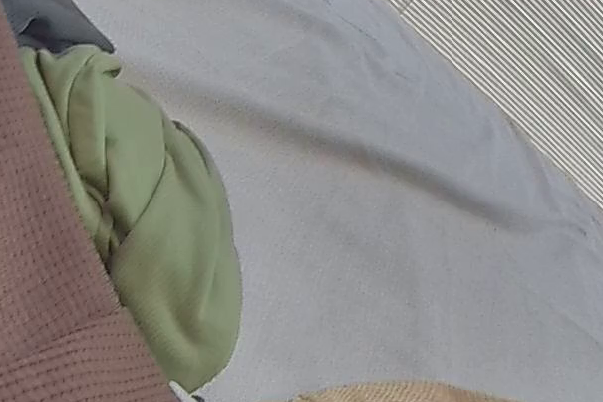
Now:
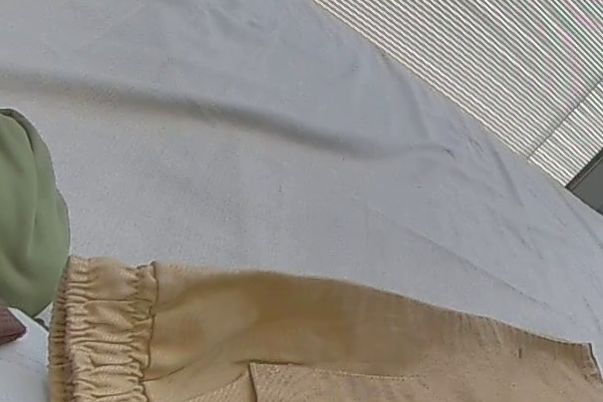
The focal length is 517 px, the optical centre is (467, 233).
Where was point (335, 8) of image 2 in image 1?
[463, 70]
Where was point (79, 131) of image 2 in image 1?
[245, 161]
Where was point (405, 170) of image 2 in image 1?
[548, 247]
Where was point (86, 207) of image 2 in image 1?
[249, 253]
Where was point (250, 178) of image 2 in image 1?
[416, 240]
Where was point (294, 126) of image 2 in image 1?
[450, 187]
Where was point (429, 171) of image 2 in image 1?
[567, 250]
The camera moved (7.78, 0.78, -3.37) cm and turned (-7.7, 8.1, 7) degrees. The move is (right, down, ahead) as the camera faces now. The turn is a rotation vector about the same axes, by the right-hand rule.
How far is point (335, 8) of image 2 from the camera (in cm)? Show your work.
Match in image 1: (463, 70)
Lens distortion: too large to triangulate
Depth ≈ 106.0 cm
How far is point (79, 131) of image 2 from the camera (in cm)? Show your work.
Match in image 1: (245, 161)
Lens distortion: too large to triangulate
Depth ≈ 27.0 cm
